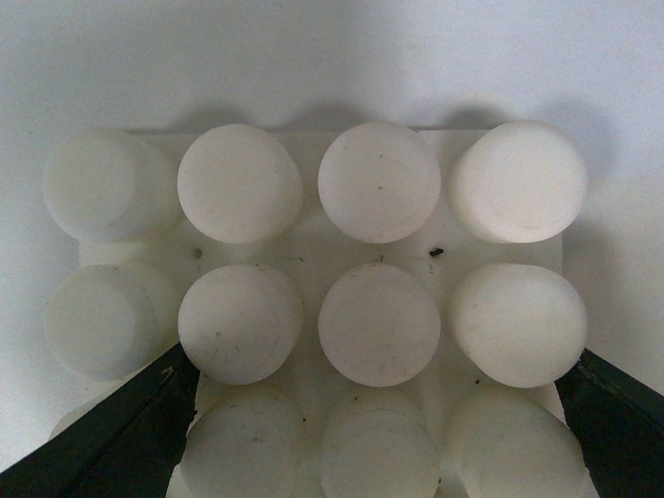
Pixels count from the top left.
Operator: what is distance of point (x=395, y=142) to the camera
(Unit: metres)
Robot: approx. 0.081 m
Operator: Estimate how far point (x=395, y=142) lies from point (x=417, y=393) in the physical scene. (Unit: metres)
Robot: approx. 0.058 m
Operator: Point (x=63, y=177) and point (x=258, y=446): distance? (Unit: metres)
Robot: approx. 0.068 m
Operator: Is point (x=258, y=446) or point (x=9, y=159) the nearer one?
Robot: point (x=258, y=446)
